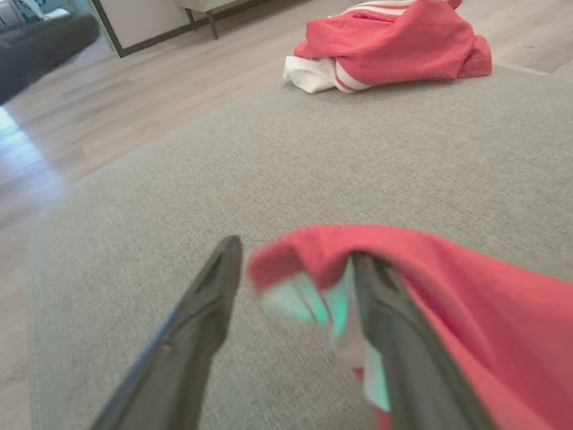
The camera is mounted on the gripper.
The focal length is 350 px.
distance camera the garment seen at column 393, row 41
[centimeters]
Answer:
30.7 centimeters
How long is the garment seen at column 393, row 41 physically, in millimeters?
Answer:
179 millimeters
